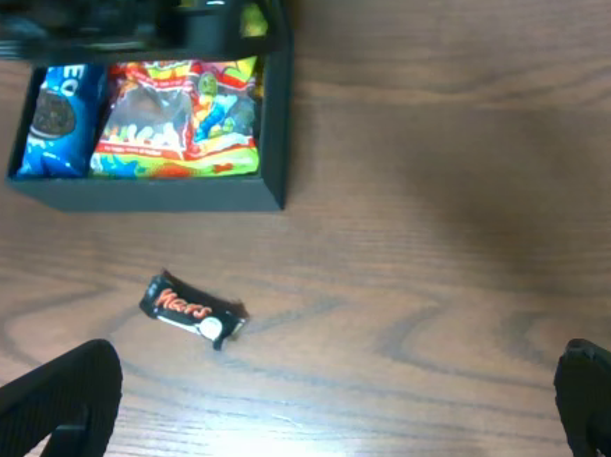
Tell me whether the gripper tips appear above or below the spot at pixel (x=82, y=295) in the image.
below
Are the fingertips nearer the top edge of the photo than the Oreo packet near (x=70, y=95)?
no
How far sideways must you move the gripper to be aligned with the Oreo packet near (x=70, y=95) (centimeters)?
20.4 cm left
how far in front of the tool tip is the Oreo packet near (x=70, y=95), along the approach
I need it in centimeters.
27.6 cm
